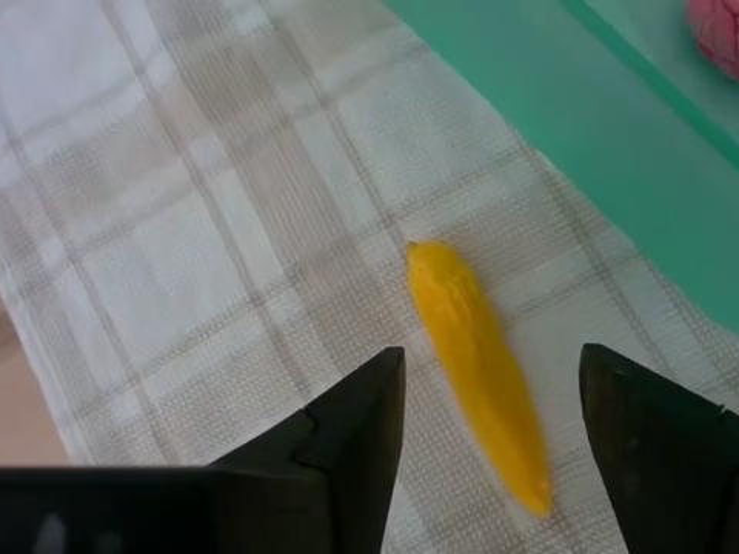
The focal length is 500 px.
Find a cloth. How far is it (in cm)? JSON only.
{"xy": [207, 151], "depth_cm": 12.7}
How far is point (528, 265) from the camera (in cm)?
12.1
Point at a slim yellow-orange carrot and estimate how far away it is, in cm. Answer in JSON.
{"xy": [459, 320], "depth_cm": 11.3}
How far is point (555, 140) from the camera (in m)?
0.120
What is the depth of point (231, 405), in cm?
11.8
